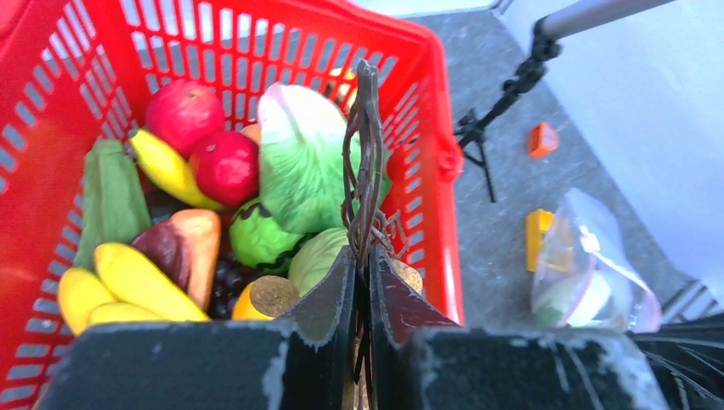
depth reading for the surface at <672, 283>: 69 cm.
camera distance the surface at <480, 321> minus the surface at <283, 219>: 19 cm.
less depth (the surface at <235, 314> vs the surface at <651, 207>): The surface at <235, 314>.
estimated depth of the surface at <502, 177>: 65 cm.
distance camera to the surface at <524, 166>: 68 cm.
